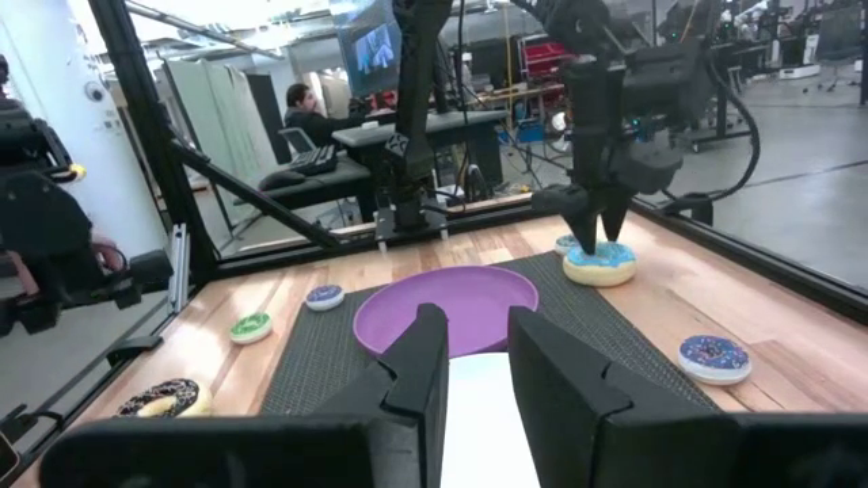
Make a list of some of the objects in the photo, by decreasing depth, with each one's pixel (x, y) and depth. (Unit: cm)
- purple frosted donut: [323, 298]; 57.7 cm
- purple plate: [476, 301]; 50.8 cm
- dark gray placemat: [322, 355]; 47.1 cm
- purple frosted donut: [704, 358]; 34.4 cm

